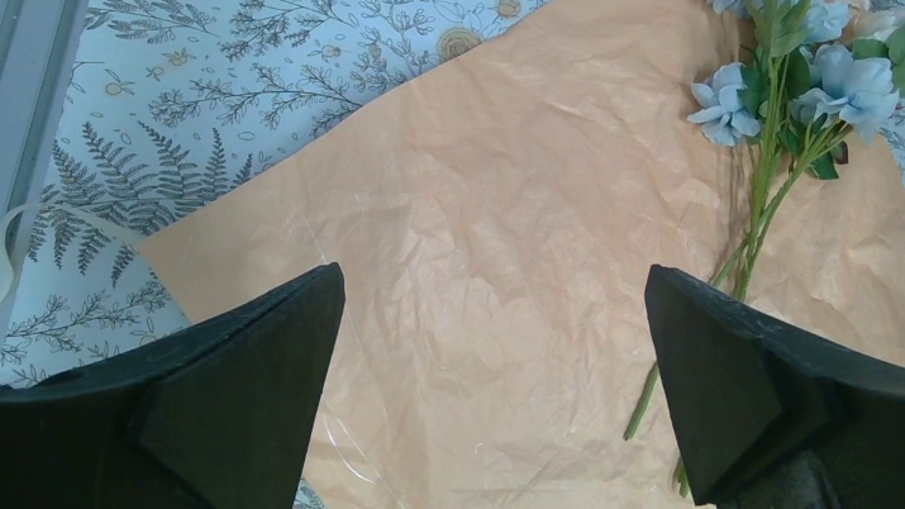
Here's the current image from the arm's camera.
Prompt: The gripper needs to line up with the paper at 523,179; what side-to-side move does that take? Answer in meters.
Response: 0.018 meters right.

Prompt: how far ahead of the gripper tips is the paper at 523,179 along its axis
Answer in meters.
Response: 0.189 meters.

